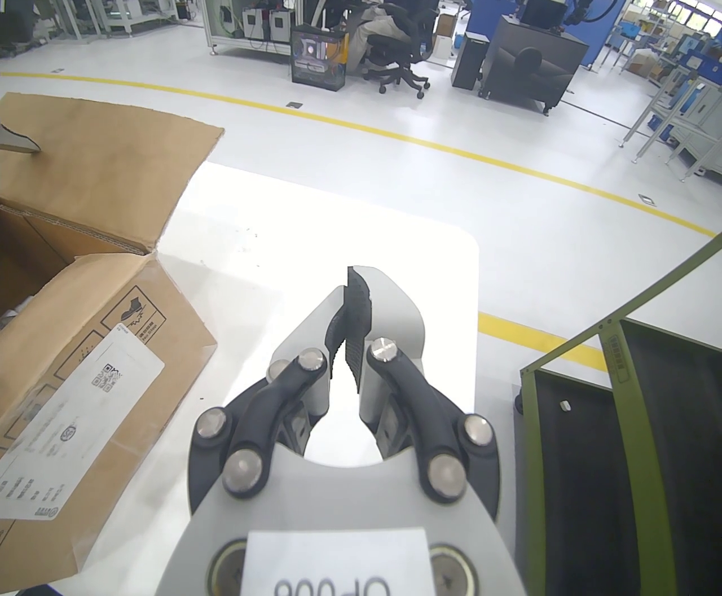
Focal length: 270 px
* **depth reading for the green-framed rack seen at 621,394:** 0.5 metres.
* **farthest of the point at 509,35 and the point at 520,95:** The point at 520,95.
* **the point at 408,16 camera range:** 2.1 metres.
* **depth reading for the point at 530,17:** 2.1 metres.
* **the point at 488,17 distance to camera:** 2.8 metres.
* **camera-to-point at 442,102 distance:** 2.5 metres.
